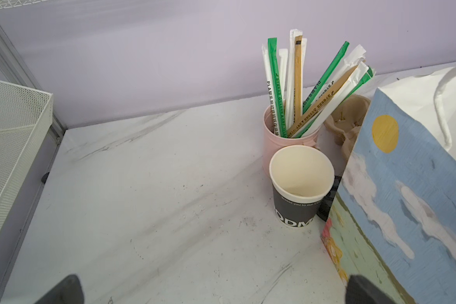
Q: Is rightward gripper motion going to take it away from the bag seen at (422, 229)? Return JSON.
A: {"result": false}
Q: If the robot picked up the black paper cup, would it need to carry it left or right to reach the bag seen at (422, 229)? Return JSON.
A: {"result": "right"}
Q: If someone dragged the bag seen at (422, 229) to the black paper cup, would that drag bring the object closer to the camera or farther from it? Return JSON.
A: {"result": "farther"}
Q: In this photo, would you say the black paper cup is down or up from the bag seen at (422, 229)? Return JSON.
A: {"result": "up"}
